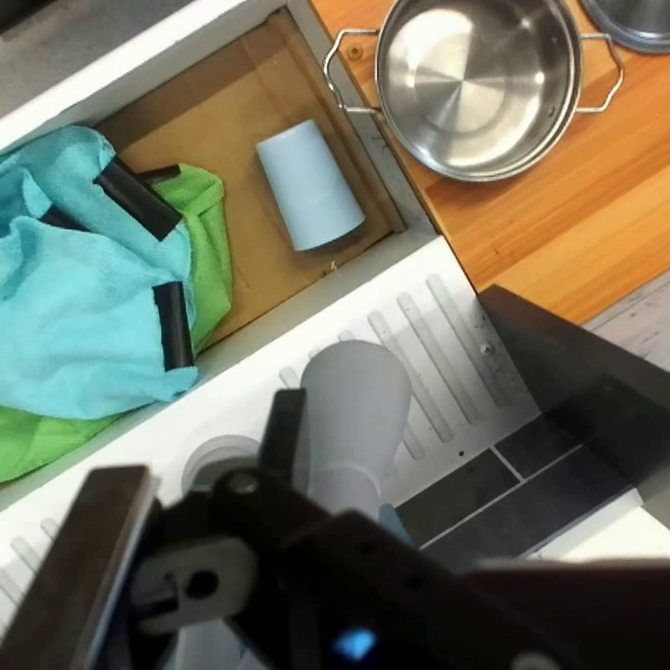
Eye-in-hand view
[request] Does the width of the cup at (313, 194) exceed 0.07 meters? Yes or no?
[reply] No.
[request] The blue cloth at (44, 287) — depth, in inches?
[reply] Seen from the camera, the blue cloth at (44, 287) lies at a depth of 14.7 inches.
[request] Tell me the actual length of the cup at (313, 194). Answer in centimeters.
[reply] Lengthwise, the cup at (313, 194) comes in at around 6.6 centimeters.
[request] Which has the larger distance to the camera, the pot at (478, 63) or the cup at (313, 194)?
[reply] For the pot at (478, 63) versus the cup at (313, 194), the deeper object is the cup.
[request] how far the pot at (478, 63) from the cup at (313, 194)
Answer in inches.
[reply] Between the pot at (478, 63) and the cup at (313, 194), the distance is 4.6 inches.
